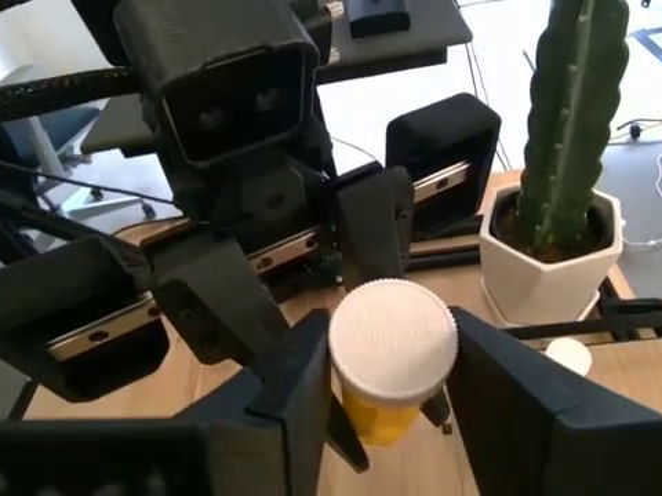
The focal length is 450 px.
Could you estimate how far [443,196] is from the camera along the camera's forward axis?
0.591 feet

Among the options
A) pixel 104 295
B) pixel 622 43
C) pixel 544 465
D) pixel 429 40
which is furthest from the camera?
pixel 429 40

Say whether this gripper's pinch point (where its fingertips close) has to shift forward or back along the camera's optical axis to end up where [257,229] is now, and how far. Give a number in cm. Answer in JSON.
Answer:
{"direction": "forward", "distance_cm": 4.6}

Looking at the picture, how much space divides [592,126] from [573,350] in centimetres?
19.2

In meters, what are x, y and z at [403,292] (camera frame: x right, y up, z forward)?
(0.016, -0.010, 0.096)

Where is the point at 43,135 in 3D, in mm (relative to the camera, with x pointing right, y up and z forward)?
(-1059, 415, 1677)

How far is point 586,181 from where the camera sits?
38.5cm

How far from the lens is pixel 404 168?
167mm

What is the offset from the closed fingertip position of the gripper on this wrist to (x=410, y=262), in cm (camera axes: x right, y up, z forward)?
(9.5, -0.1, 50.2)

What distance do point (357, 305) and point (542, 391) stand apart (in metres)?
0.04

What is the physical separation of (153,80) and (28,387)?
0.65 metres

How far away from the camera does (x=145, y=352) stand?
0.501 ft

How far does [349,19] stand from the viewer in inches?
32.07

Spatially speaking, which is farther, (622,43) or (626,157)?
(626,157)

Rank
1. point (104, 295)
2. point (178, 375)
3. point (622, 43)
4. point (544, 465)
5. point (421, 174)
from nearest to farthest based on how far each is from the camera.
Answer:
point (544, 465), point (104, 295), point (421, 174), point (622, 43), point (178, 375)

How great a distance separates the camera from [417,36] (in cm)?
80.1

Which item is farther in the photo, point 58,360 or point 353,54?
point 353,54

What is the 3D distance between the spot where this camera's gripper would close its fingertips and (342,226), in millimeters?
55

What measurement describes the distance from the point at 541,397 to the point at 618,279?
560 mm

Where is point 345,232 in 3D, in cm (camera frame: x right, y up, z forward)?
(0.5, 0.6, 15.5)

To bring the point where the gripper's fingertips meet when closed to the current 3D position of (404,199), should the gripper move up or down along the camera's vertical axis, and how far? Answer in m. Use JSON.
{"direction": "up", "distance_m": 0.037}

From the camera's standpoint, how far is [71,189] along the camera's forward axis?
2.20 meters

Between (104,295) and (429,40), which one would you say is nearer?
(104,295)

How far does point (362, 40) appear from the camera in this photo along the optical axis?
0.83m

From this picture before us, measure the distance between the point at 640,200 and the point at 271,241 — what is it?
1981 millimetres

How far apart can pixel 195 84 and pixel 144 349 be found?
89 mm

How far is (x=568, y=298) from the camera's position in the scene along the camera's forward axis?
0.44 metres
